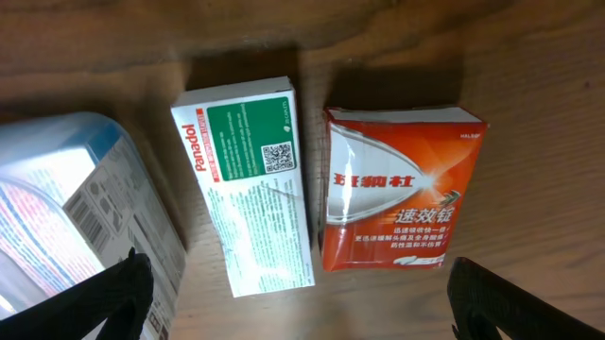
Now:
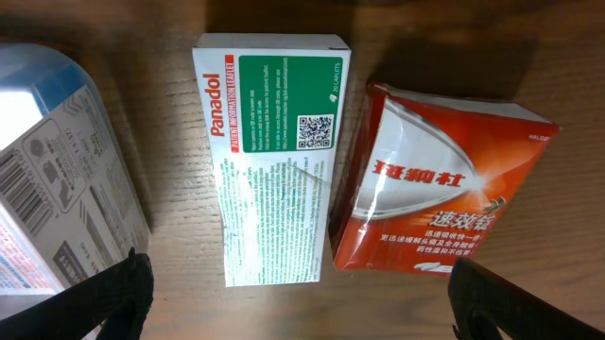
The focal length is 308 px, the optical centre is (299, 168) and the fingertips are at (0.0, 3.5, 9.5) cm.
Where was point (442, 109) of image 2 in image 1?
[379, 123]
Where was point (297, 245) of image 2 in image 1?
[285, 253]
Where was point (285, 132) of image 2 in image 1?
[253, 161]
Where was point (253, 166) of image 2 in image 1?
[233, 191]
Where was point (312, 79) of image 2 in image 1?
[266, 117]
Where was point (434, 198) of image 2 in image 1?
[392, 199]
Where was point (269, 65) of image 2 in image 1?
[231, 111]
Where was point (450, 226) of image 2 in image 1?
[414, 221]
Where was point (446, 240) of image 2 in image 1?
[415, 234]
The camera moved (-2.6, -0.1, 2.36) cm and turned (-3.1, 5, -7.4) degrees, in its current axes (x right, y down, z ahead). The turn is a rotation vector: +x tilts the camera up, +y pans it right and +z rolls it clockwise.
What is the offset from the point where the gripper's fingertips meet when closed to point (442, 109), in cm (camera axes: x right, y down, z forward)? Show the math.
Match in image 1: (379, 123)
Lens distortion: small
With the camera's turn undone = (379, 123) rotated by (3.1, -5, 7.4) degrees = (358, 116)
Parallax in x = 358 − 442 = -84 px
Pixels from centre = 358 − 299 = 59 px
Depth = (focal length × move right − pixels from centre × move ahead) ÷ parallax = (308 × (-2.6) − 59 × 2.36) ÷ (-84) = (-800.8 − 139.24) ÷ (-84) = -940.04 ÷ (-84) = 11.2 cm
Right of the camera = (x − centre x) × depth ÷ focal length = (442 − 299) × 11.2 ÷ 308 = 5.2 cm
Down from the camera = (y − centre y) × depth ÷ focal length = (109 − 168) × 11.2 ÷ 308 = -2.1 cm
From the fingertips = (right, down, depth) − fingertips = (5.2, -2.1, 11.2) − (0.0, 3.5, 9.5) = (5.2, -5.6, 1.7) cm
Is that point where the fingertips would close? no
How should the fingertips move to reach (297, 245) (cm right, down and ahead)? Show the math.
Match in image 1: (285, 253)
Lens distortion: small
With the camera's turn undone = (285, 253) rotated by (3.1, -5, 7.4) degrees = (249, 232)
Parallax in x = 249 − 297 = -48 px
Pixels from centre = 249 − 299 = -50 px
Depth = (focal length × move right − pixels from centre × move ahead) ÷ parallax = (308 × (-2.6) − (-50) × 2.36) ÷ (-48) = (-800.8 − (-118)) ÷ (-48) = -682.8 ÷ (-48) = 14.2 cm
Right of the camera = (x − centre x) × depth ÷ focal length = (297 − 299) × 14.2 ÷ 308 = -0.1 cm
Down from the camera = (y − centre y) × depth ÷ focal length = (245 − 168) × 14.2 ÷ 308 = 3.5 cm
From the fingertips = (right, down, depth) − fingertips = (-0.1, 3.5, 14.2) − (0.0, 3.5, 9.5) = (-0.1, 0.0, 4.7) cm
Is that point where the fingertips would close? no
